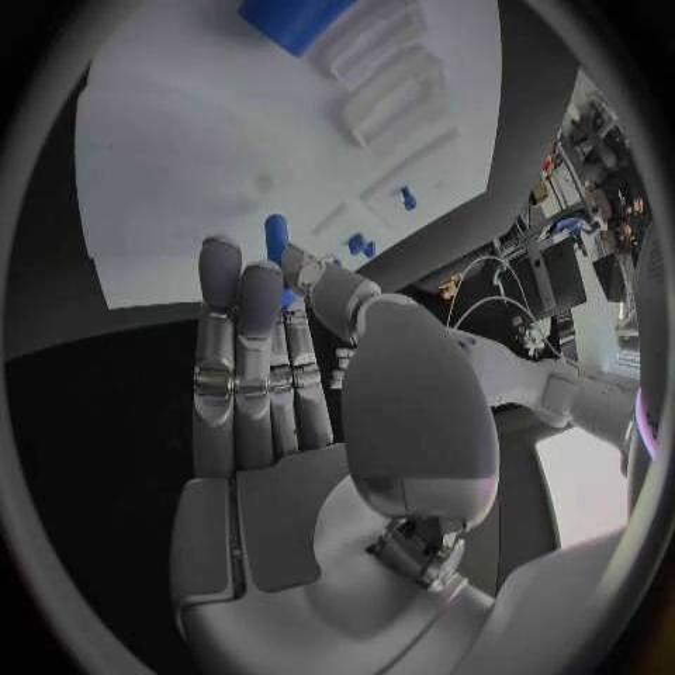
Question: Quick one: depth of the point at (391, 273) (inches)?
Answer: About 19.3 in.

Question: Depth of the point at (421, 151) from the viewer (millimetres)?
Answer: It's 130 mm away.

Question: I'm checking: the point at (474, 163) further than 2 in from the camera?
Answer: yes

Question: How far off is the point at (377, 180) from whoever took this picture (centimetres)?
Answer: It's roughly 15.9 cm from the lens.

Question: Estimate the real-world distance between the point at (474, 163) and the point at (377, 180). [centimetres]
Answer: About 13.4 cm apart.

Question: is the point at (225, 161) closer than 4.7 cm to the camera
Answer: no

